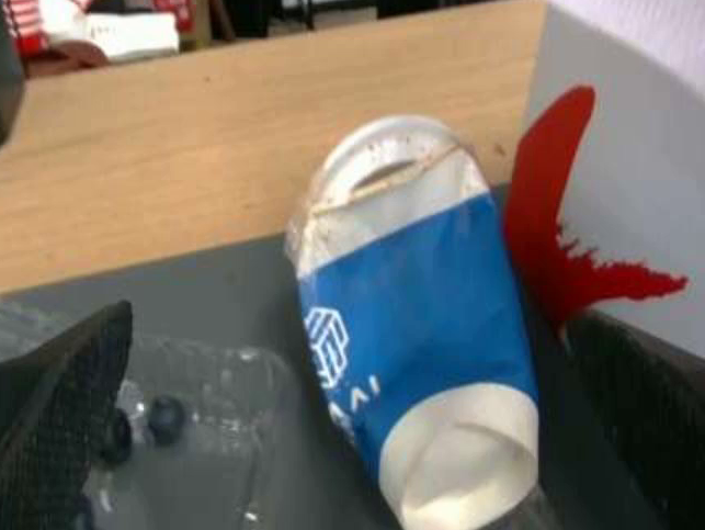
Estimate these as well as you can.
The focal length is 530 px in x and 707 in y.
Prompt: Checking: how far is the blue-and-white paper cup at (417, 338) from my camera right now in inches? A rough figure will do.
Response: It's about 9 inches away.

Prompt: Pick the nearer of the surface at (486, 268) and the surface at (519, 248).
Response: The nearer one is the surface at (486, 268).

Prompt: In terms of distance to the camera, which is greater: the surface at (310, 109) or the surface at (683, 414)?
Response: The surface at (310, 109) is further.

Prompt: Which is farther out, the surface at (355, 391) or the surface at (121, 121)?
Response: The surface at (121, 121), it's more distant.

Prompt: Tell me the distance between the surface at (121, 121) and the blue-and-white paper cup at (417, 338). In inches, please. A rough figure will do.
Response: About 13 inches.

